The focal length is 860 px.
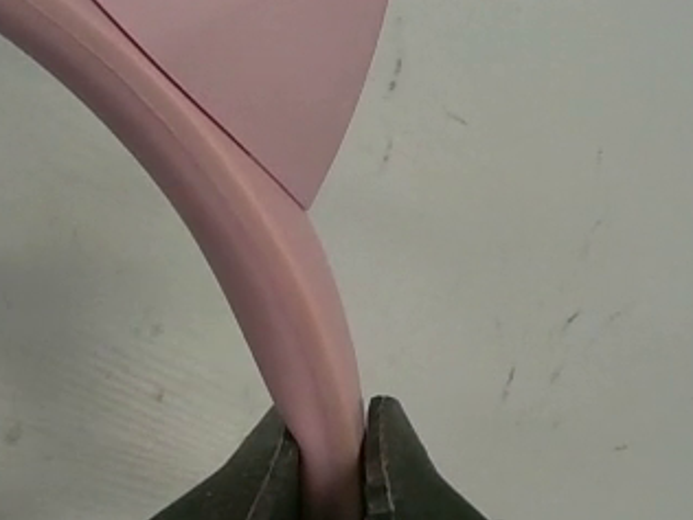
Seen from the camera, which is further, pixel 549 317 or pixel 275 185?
pixel 549 317

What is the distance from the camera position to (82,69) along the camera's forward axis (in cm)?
10.4

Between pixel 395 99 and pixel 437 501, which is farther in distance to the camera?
pixel 395 99

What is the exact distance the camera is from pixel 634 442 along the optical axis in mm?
368

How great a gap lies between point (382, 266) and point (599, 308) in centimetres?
10.7

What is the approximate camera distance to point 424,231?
344mm

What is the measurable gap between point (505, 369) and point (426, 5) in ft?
0.51

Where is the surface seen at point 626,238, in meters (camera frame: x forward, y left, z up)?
(0.387, -0.127, 0.010)

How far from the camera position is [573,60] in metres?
0.40

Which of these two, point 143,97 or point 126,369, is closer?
point 143,97

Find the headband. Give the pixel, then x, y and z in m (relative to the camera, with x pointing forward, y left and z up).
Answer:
(266,255), at (0.110, 0.010, 0.000)

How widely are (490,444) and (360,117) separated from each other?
139mm

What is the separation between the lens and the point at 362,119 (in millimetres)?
342

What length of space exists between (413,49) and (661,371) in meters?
0.18

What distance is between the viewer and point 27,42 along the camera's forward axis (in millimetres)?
105

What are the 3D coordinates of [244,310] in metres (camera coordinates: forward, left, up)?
(0.113, 0.013, -0.007)

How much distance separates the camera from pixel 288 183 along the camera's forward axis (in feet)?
0.39

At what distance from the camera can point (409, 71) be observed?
35.6cm
